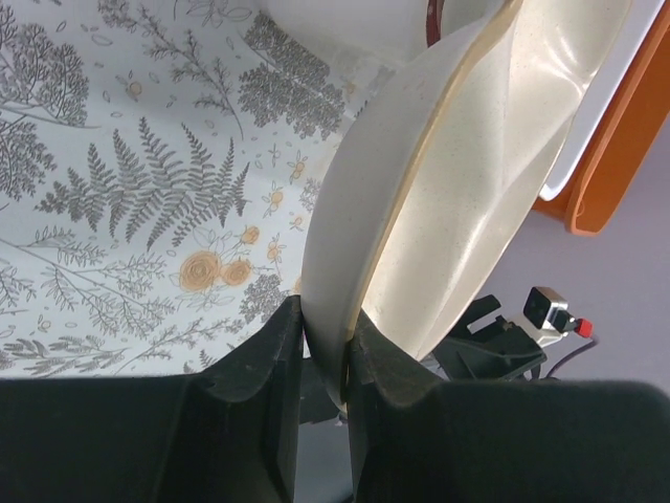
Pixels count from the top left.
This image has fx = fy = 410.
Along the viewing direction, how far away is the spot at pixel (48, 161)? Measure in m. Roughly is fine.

Maybe 0.25 metres.

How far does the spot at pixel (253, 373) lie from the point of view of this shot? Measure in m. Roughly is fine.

Somewhere near 0.08 metres.

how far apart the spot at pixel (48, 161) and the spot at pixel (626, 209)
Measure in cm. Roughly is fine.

My estimate is 85 centimetres.

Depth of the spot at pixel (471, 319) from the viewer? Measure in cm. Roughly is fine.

Maybe 51 centimetres.

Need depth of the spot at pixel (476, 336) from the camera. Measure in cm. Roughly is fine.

I'd say 51 centimetres.

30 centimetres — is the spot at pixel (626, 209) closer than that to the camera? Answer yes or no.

No

